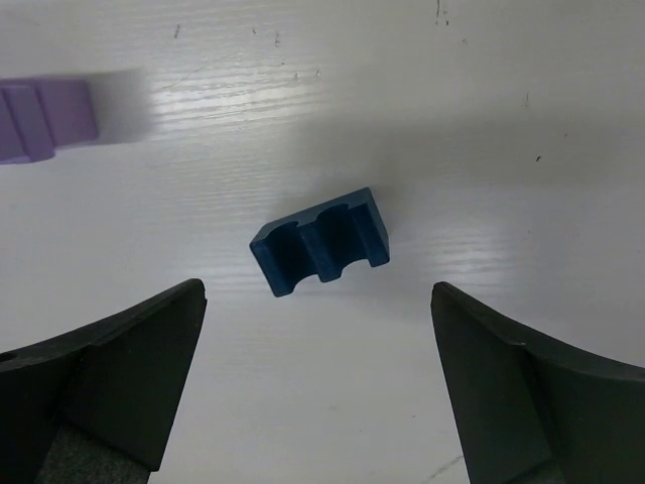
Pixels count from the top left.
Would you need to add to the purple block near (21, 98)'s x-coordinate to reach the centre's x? yes
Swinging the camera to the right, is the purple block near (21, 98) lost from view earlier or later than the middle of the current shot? earlier
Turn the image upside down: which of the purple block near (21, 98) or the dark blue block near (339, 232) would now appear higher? the dark blue block
